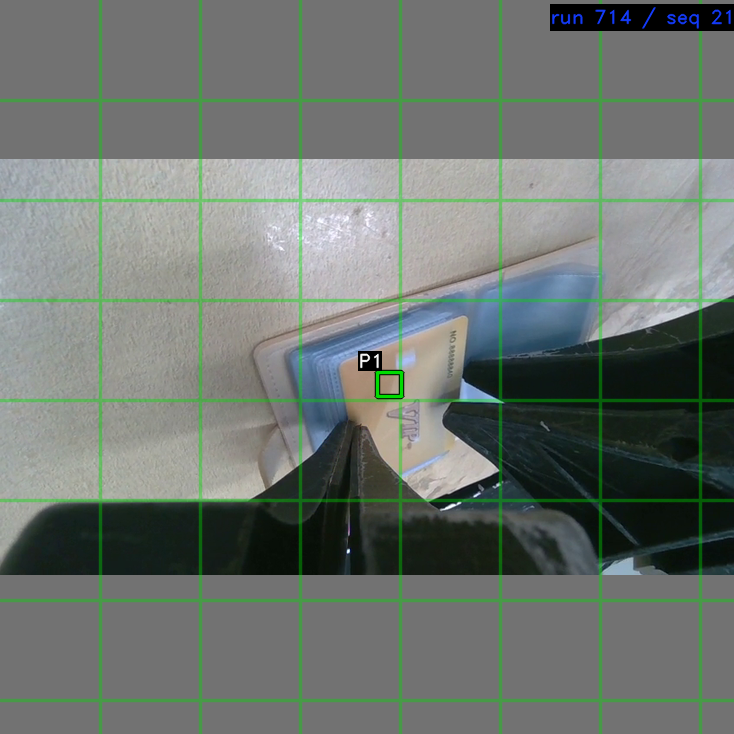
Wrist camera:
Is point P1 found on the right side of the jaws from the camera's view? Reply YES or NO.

YES

